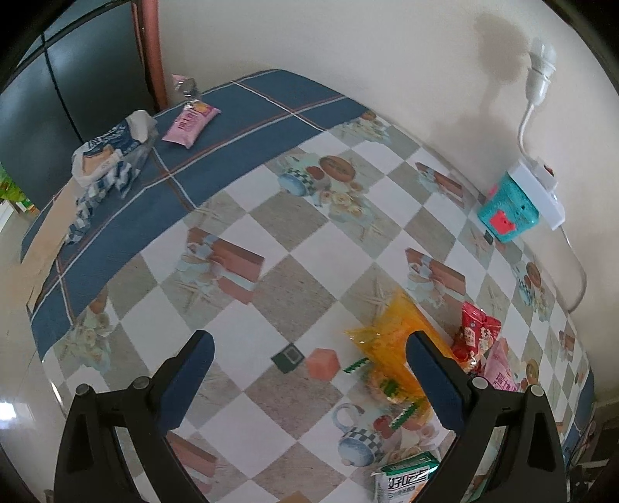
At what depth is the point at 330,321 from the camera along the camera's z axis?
0.213 metres

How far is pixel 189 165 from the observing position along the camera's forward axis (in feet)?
0.874

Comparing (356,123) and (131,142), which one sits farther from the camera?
(356,123)

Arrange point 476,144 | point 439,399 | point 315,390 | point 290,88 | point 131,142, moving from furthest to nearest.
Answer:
point 290,88 → point 476,144 → point 131,142 → point 315,390 → point 439,399

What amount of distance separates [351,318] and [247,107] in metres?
0.371

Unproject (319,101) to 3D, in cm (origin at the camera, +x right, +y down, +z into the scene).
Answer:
(2.1, -30.6, 36.5)

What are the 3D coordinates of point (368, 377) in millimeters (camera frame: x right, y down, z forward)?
(52, 96, 185)

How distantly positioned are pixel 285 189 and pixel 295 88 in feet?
0.955

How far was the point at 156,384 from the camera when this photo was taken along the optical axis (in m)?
0.061

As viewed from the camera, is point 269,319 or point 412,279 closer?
point 269,319

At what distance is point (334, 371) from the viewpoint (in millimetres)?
195

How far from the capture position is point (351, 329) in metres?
0.213

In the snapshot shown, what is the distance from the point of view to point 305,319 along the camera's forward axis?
0.693 feet

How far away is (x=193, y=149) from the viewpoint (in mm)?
279

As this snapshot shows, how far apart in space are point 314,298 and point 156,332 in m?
0.157

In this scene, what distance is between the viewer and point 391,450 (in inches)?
6.57

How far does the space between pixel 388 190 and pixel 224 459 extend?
1.158ft

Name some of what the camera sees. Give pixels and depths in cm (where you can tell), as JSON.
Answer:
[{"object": "pink packet", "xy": [190, 122], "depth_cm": 26.3}, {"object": "yellow snack bag", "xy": [391, 344], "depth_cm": 15.6}, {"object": "white power strip", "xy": [542, 190]}, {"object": "green-and-white packet", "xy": [406, 476]}, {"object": "tissue pack", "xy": [108, 155]}, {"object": "red packet", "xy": [474, 329], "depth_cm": 18.6}]
